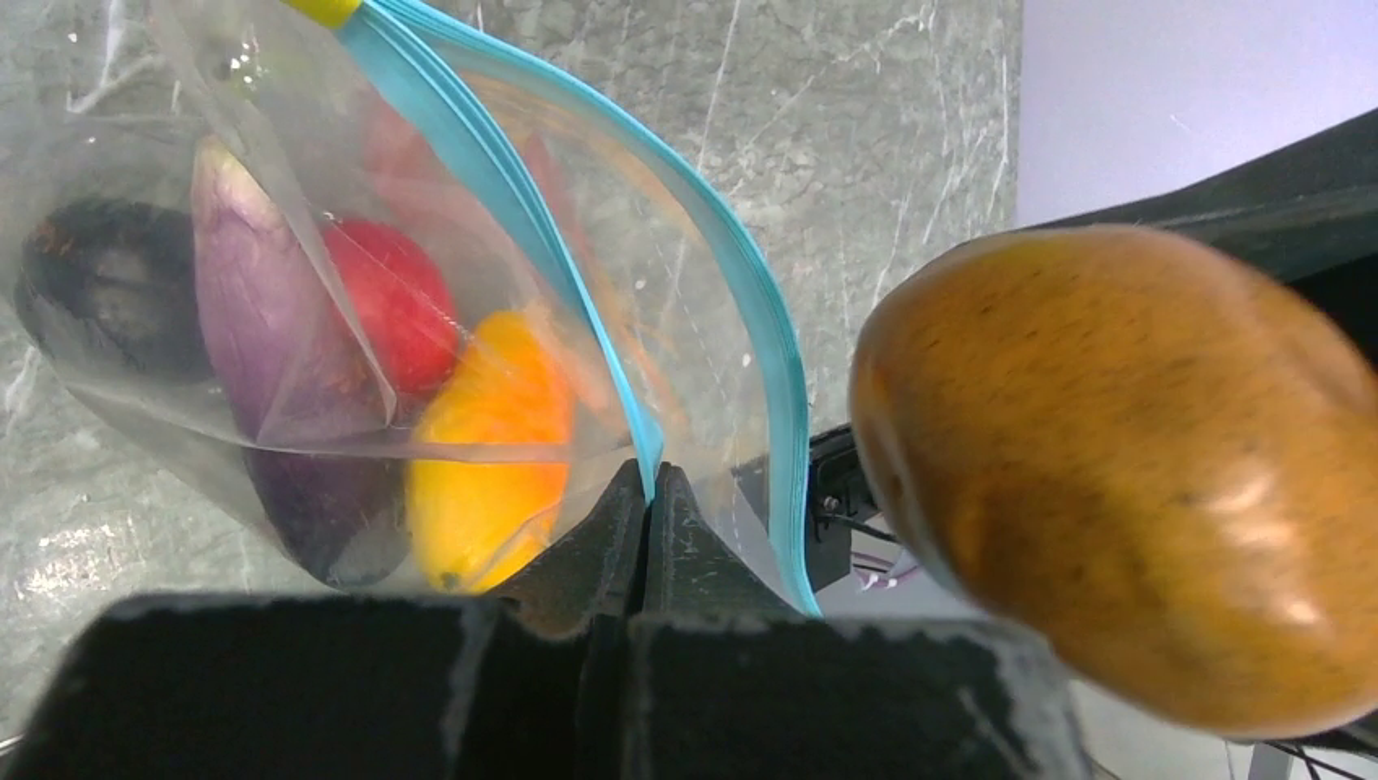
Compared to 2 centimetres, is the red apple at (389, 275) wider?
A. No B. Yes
B
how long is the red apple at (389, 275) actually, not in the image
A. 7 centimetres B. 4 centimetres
A
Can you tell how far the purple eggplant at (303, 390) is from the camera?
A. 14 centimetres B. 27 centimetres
B
